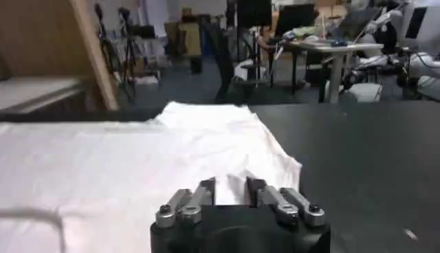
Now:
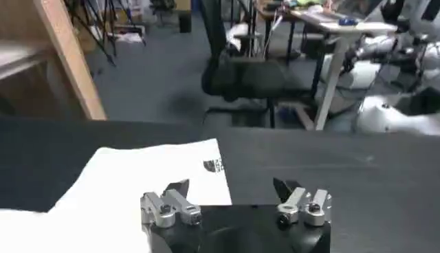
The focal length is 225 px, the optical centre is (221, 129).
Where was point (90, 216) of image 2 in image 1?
[142, 147]
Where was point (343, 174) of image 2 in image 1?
[322, 120]
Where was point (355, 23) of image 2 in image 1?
[346, 44]
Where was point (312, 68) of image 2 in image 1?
[317, 94]
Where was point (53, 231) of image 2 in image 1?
[119, 154]
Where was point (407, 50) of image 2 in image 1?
[393, 61]
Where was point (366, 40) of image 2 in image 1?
[361, 60]
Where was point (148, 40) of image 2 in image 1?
[164, 82]
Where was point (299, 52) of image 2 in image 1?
[304, 82]
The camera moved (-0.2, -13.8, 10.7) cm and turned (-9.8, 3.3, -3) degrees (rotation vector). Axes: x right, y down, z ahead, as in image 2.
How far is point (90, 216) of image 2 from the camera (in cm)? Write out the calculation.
Match in image 1: (142, 147)
Lens distortion: small
Without the rotation = (142, 147) rotated by (9.8, -3.3, 3) degrees = (127, 104)
Parallax in y = 104 − 216 = -112 px
Pixels from centre = 104 − 129 = -25 px
Depth = (focal length × move down − pixels from centre × move ahead) ÷ parallax = (225 × (-13.8) − (-25) × 10.7) ÷ (-112) = (-3105 − (-267.5)) ÷ (-112) = -2837.5 ÷ (-112) = 25.3 cm
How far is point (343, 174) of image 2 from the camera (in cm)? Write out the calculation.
Match in image 1: (322, 120)
Lens distortion: small
Without the rotation = (322, 120) rotated by (9.8, -3.3, 3) degrees = (310, 87)
Parallax in y = 87 − 174 = -87 px
Pixels from centre = 87 − 129 = -42 px
Depth = (focal length × move down − pixels from centre × move ahead) ÷ parallax = (225 × (-13.8) − (-42) × 10.7) ÷ (-87) = (-3105 − (-449.4)) ÷ (-87) = -2655.6 ÷ (-87) = 30.5 cm
